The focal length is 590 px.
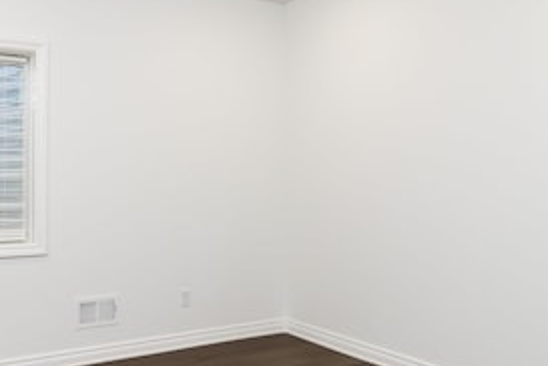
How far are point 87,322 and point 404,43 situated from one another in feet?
9.21

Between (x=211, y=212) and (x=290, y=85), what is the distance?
124cm

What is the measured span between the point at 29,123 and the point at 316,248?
2297 millimetres

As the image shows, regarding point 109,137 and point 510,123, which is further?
point 109,137

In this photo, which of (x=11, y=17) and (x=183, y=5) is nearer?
(x=11, y=17)

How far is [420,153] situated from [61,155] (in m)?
2.33

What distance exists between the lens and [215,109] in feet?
14.8

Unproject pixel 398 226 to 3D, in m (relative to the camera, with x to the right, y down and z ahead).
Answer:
(0.80, 0.28, 3.95)

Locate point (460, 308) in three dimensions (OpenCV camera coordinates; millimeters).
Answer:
(1076, 732, 3562)

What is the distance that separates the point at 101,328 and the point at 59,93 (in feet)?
5.31

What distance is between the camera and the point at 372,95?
4.13 m

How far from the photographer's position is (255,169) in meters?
4.71

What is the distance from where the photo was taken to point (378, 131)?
13.4ft

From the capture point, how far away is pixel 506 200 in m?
3.33

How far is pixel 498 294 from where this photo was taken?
3371 millimetres

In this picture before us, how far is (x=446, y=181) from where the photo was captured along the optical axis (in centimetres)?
364

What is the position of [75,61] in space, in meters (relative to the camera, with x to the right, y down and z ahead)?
(-1.35, -0.82, 3.86)

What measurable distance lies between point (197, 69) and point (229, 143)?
623 millimetres

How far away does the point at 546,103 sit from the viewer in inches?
124

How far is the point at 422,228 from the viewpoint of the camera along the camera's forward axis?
12.4 feet
